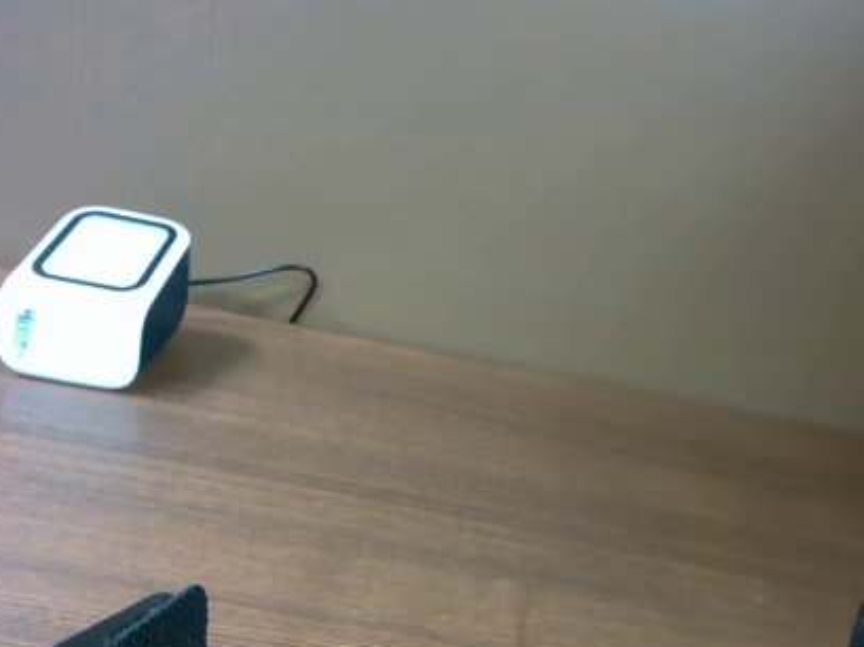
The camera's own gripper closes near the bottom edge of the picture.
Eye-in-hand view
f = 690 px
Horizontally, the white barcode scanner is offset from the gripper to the left.
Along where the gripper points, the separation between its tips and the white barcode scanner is three hundred forty-six millimetres.
